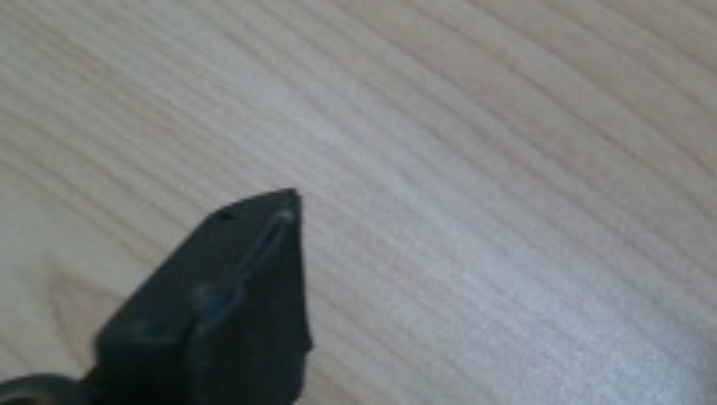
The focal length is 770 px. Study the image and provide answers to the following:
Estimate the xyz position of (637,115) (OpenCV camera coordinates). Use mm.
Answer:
(52, -16, 139)

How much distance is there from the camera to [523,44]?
0.151 meters

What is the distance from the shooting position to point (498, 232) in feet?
0.435

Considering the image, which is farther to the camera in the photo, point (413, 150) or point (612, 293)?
point (413, 150)

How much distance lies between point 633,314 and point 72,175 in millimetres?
105

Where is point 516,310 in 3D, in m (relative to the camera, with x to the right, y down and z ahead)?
(0.026, 0.018, 0.125)

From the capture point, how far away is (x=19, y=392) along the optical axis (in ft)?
0.236

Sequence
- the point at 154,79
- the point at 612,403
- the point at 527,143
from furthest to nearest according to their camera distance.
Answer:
the point at 154,79 > the point at 527,143 > the point at 612,403

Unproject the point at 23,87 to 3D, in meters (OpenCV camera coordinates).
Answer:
(-0.066, -0.023, 0.167)

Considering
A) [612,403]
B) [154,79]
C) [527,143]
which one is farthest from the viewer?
[154,79]

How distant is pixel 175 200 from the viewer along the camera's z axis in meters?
0.147

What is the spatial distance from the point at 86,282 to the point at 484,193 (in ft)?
0.232

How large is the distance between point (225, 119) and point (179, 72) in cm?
1.6

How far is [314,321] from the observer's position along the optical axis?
131 millimetres

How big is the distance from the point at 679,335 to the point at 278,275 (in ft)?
0.222

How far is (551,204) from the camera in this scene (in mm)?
133

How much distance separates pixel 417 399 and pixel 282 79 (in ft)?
0.230

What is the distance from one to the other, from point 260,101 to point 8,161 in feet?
0.159

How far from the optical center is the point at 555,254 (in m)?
0.129

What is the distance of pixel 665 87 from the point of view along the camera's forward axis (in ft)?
0.461

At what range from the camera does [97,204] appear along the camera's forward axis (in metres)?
0.150

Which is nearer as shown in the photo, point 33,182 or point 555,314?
point 555,314

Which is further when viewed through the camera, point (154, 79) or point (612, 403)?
point (154, 79)
